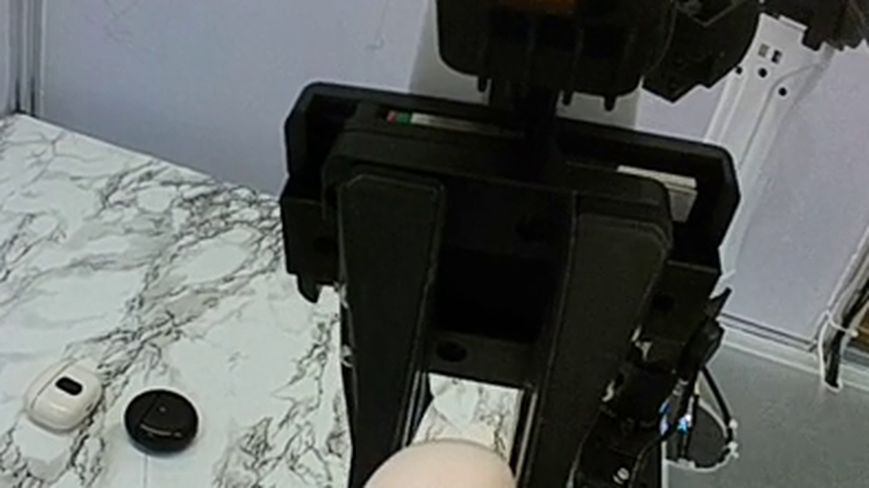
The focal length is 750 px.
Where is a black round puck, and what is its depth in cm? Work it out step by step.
Location: (162, 418)
Opposite edges: (126, 420), (197, 420)
Size in pixels = 197 - 126 = 71 px
True size: about 4.8 cm
Distance from the camera = focal length * true size / size in pixels = 750 * 4.8 / 71 = 50.7 cm
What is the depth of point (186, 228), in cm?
71.2
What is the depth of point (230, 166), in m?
0.87
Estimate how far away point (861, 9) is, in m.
0.38
